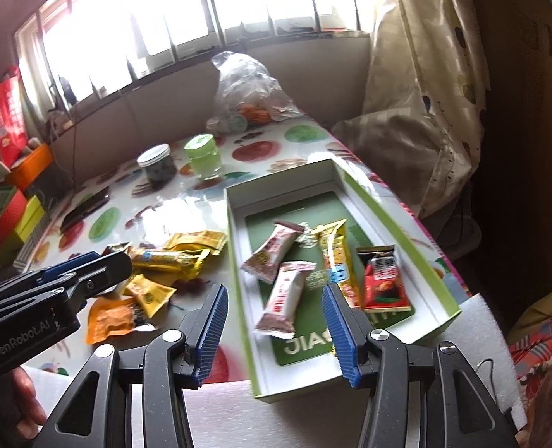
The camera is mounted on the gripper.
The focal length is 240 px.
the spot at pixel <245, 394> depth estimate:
0.145 m
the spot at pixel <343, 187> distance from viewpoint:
0.291 m
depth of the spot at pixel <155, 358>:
0.062 m
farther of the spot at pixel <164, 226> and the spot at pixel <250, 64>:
the spot at pixel <250, 64>
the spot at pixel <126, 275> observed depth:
0.128 m
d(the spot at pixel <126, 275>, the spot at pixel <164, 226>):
0.209 m
